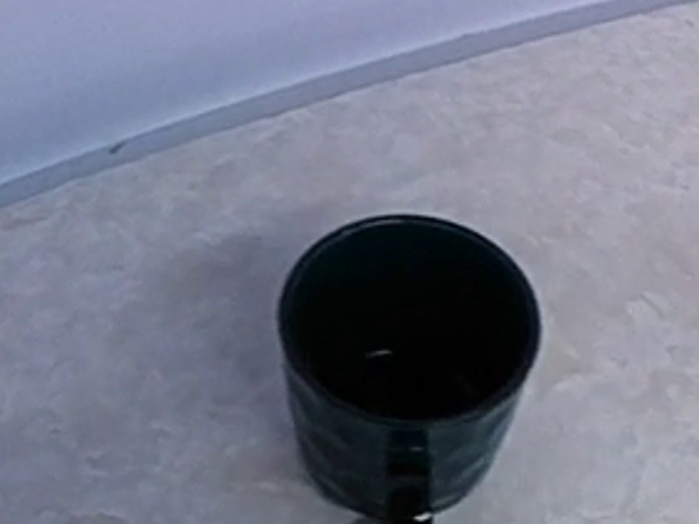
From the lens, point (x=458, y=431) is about 267 millimeters away.
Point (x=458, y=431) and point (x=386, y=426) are 23 millimeters apart.
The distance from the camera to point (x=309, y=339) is 313 millimeters.
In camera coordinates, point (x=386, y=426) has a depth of 264 millimeters.
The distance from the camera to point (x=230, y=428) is 358 millimeters.
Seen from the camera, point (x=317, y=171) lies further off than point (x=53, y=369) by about 82 millimeters.
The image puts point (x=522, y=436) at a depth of 357 millimeters.
